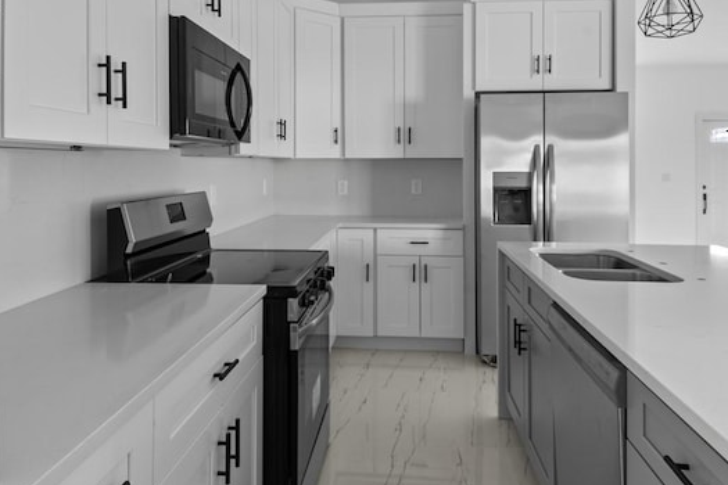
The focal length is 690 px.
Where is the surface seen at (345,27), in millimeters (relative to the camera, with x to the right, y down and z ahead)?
(-121, -1447, 4641)

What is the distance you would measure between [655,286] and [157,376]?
1496mm

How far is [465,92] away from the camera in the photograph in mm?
4396

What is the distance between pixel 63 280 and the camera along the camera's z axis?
2.01m

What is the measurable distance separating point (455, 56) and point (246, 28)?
1930 millimetres

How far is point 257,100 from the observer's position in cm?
336

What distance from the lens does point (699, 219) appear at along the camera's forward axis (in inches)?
342

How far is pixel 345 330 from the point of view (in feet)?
14.9

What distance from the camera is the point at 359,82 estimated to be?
4658 mm

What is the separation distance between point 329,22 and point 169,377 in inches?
148

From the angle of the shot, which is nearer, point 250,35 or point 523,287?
point 523,287

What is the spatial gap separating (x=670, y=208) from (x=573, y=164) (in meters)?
5.16

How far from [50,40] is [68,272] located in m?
0.86

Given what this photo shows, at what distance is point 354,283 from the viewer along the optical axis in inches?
177

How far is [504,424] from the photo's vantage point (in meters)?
3.21

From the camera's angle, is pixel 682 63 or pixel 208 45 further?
pixel 682 63

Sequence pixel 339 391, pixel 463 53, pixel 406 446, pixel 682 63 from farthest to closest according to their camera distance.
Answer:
pixel 682 63 > pixel 463 53 > pixel 339 391 > pixel 406 446

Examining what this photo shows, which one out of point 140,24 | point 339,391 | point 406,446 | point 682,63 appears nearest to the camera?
point 140,24

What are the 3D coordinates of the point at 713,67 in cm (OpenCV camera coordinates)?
(428, -215, 850)

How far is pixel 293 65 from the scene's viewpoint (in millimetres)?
4484

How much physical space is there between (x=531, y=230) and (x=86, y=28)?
309 cm

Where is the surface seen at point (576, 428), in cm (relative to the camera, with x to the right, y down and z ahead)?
(56, 49, 183)

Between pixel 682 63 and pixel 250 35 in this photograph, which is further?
pixel 682 63
